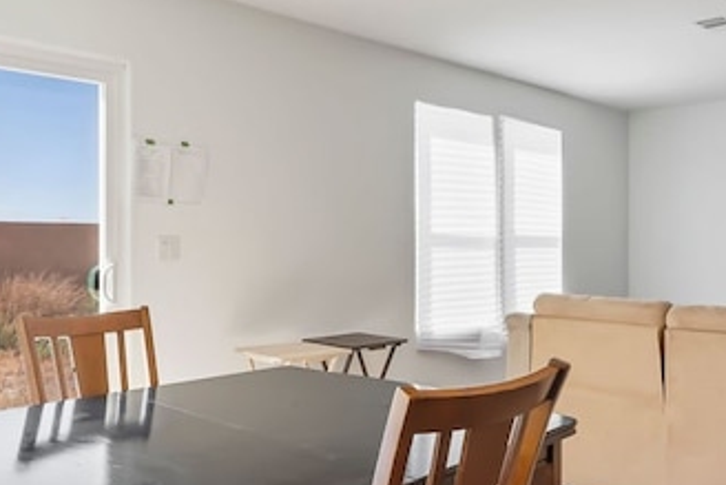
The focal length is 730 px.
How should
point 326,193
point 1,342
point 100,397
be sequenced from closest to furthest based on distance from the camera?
point 100,397, point 1,342, point 326,193

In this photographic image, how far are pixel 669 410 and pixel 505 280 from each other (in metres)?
2.43

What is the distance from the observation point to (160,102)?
341 centimetres

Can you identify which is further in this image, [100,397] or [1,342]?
[1,342]

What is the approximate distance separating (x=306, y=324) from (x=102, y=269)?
132 cm

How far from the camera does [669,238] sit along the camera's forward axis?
23.2 ft

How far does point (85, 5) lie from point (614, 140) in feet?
17.5

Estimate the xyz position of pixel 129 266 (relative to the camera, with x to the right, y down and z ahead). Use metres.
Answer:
(-1.09, 0.11, 3.26)

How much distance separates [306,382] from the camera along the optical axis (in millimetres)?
2169

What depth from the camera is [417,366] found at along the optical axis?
491cm

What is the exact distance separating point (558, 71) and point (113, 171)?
142 inches

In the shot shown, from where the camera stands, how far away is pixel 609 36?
4.73 metres

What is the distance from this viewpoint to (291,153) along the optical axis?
13.4 feet

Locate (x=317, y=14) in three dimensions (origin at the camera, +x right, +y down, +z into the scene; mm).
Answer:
(-267, -1260, 4054)

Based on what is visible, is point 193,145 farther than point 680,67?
No

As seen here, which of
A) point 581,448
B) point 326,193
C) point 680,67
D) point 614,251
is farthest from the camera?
point 614,251

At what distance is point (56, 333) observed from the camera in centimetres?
199

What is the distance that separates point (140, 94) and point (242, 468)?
2.43 m

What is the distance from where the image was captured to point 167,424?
165 centimetres

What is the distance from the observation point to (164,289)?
339 cm

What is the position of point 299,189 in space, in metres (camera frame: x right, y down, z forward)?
(-0.37, -0.30, 4.13)

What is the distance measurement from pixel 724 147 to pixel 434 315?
132 inches

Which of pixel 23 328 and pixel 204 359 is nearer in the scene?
pixel 23 328
